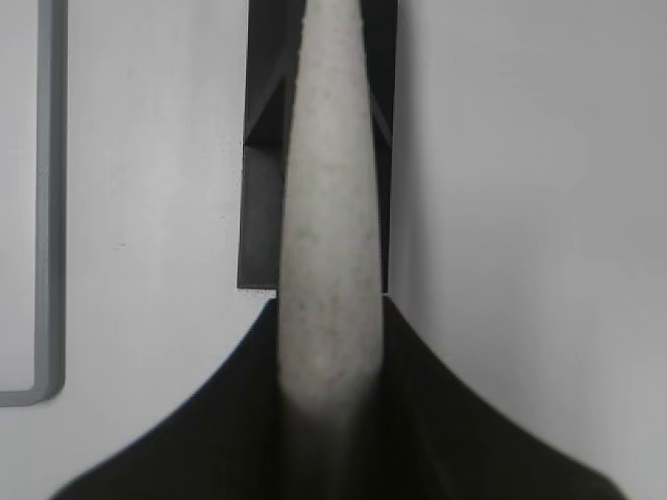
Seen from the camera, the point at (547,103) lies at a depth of 27.7 centimeters.
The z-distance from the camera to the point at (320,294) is 8.8 centimeters.
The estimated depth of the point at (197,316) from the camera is 26.6 centimeters.
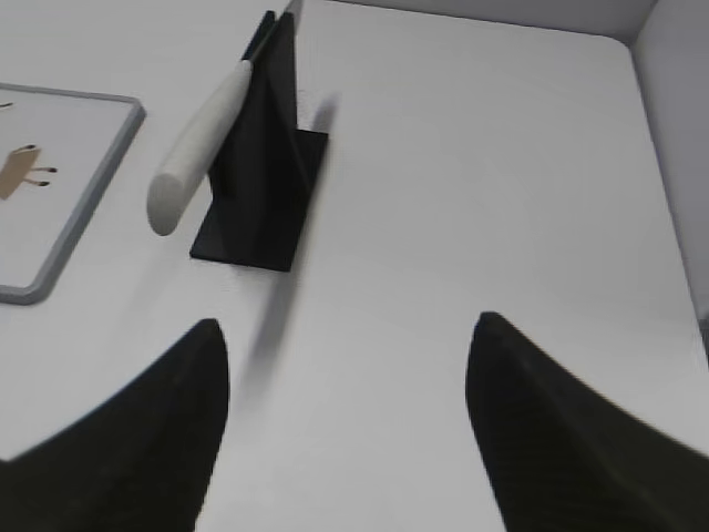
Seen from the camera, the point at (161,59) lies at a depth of 55.9 centimeters.
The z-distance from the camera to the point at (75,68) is 54.3 centimeters.
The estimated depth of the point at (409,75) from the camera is 56.6 centimeters.
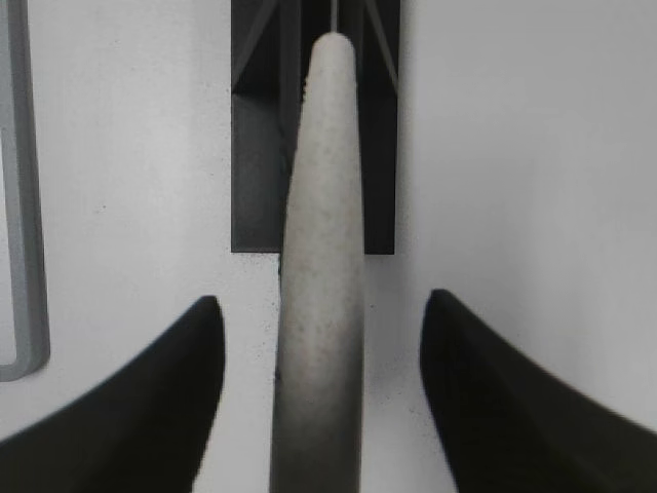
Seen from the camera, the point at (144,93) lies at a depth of 23.4 centimeters.
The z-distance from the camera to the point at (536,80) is 24.4 centimeters.
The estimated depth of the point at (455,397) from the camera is 9.8 centimeters.
